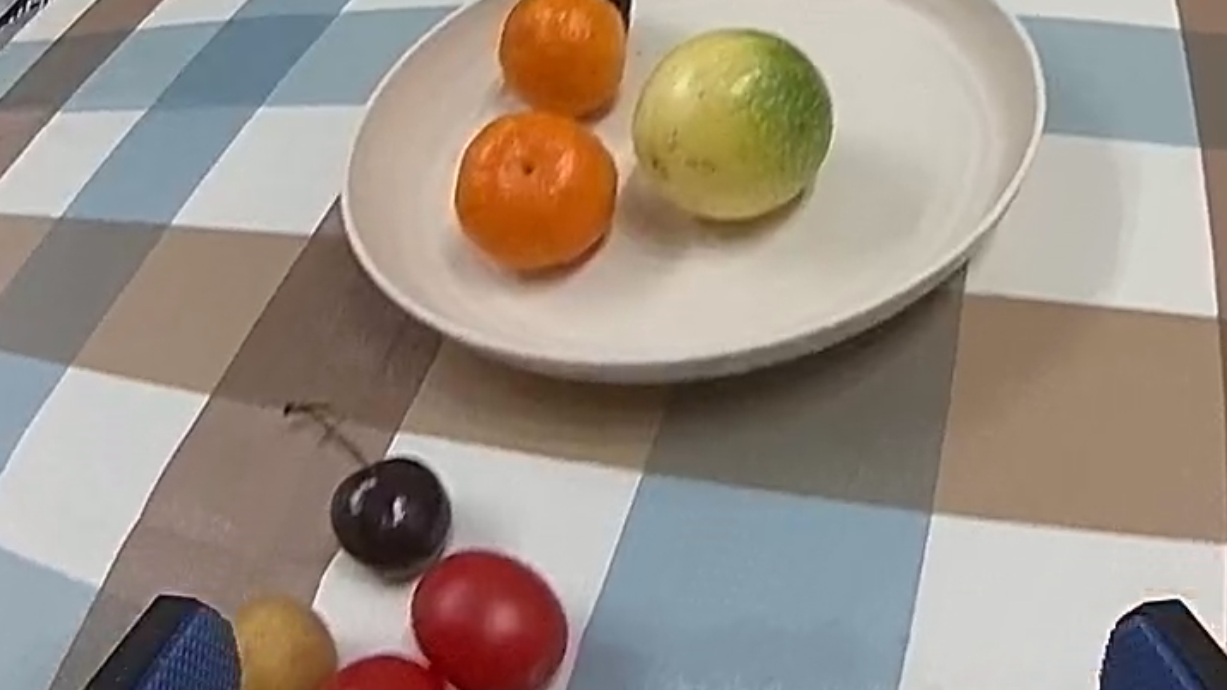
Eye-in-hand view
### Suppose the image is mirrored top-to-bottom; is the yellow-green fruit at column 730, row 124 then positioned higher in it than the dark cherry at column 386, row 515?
no

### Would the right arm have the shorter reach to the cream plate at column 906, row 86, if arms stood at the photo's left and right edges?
yes

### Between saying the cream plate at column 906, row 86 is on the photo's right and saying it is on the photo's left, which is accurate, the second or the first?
the first

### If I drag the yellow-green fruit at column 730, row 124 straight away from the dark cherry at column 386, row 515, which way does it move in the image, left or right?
right

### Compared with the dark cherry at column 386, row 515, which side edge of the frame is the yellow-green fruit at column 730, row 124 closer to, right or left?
right

